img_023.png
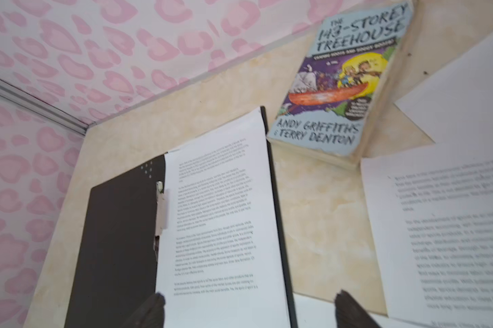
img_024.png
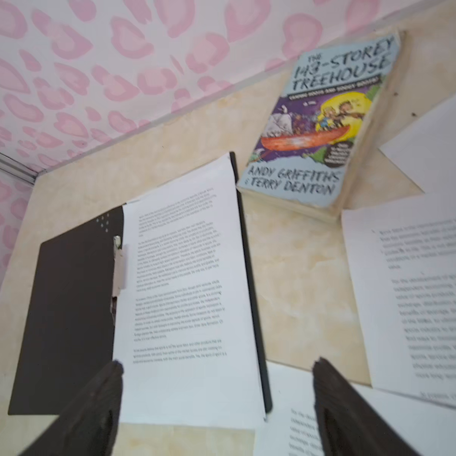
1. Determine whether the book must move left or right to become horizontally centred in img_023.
Left
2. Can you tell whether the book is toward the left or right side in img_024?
Right
